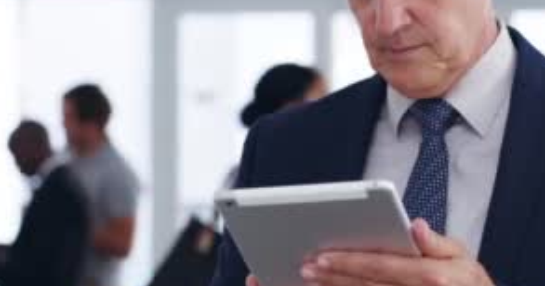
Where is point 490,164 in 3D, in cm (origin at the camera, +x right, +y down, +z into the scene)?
(24, 2, 200)

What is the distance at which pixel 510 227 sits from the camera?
1881 millimetres

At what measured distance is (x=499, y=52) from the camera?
2.04 meters

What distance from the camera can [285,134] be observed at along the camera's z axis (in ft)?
6.94

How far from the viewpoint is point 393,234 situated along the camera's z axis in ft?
5.63

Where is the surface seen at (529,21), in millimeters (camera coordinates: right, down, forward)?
(1460, -693, 10169)

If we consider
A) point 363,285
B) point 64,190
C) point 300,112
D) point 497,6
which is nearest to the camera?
point 363,285

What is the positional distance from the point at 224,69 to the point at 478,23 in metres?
8.38

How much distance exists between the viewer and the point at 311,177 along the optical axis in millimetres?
2062

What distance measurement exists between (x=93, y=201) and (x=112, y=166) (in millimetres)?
156

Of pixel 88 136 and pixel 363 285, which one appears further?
pixel 88 136

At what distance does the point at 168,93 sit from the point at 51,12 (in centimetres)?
85

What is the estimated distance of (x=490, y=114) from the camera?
6.65 ft

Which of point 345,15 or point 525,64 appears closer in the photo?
point 525,64

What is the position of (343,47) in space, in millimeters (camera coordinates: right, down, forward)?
(408, -553, 10357)

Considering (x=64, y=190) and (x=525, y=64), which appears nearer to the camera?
(x=525, y=64)

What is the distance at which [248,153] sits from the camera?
2142 millimetres

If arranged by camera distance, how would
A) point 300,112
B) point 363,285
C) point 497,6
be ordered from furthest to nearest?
point 497,6
point 300,112
point 363,285

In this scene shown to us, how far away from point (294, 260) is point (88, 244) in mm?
5055

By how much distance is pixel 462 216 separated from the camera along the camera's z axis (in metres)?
1.97

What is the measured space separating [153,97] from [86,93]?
3.42m

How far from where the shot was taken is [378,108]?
2092mm

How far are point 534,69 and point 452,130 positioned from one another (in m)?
0.12
